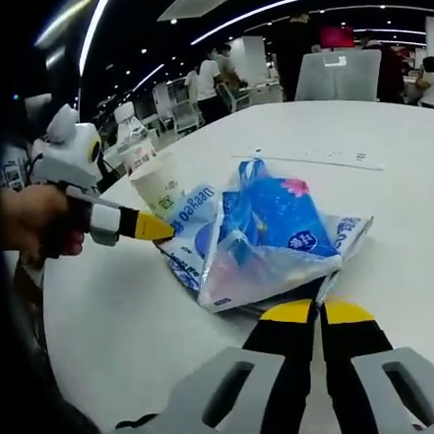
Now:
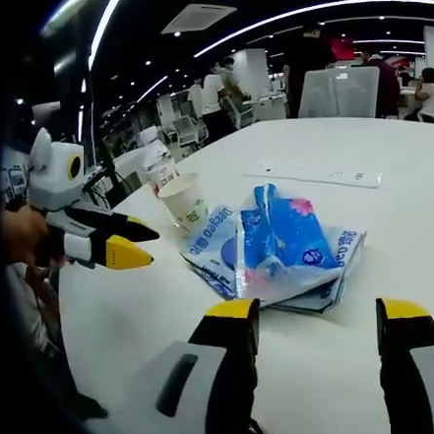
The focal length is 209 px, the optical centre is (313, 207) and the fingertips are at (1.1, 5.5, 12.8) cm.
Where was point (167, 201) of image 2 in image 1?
[139, 185]
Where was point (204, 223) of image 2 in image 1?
[180, 206]
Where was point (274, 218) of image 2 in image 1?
[256, 192]
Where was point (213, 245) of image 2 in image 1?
[188, 231]
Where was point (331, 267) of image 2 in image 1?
[326, 254]
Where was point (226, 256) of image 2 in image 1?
[200, 243]
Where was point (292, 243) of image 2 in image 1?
[277, 225]
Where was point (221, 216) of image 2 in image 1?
[201, 196]
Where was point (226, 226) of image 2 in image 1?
[205, 209]
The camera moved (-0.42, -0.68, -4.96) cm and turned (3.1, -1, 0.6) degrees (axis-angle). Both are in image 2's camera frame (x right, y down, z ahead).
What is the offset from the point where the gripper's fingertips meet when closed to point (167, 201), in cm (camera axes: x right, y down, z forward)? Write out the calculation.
Match in image 1: (139, 185)
Lens distortion: too large to triangulate
Depth by eye ≈ 24.5 cm
Right of the camera ≈ -20.7 cm
Down from the camera ≈ -1.0 cm
Offset = (right, down, depth) - fingertips = (-20.7, -1.0, 24.5) - (1.1, 5.5, 12.8) = (-21.8, -6.5, 11.7) cm
If I closed now, would that point be between the fingertips? no
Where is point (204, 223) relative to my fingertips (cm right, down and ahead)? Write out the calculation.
Match in image 1: (180, 206)
Lens distortion: too large to triangulate
Depth by eye ≈ 26.7 cm
Right of the camera ≈ -15.4 cm
Down from the camera ≈ 2.3 cm
Offset = (right, down, depth) - fingertips = (-15.4, 2.3, 26.7) - (1.1, 5.5, 12.8) = (-16.5, -3.2, 13.9) cm
If I closed now, would that point be between the fingertips? no
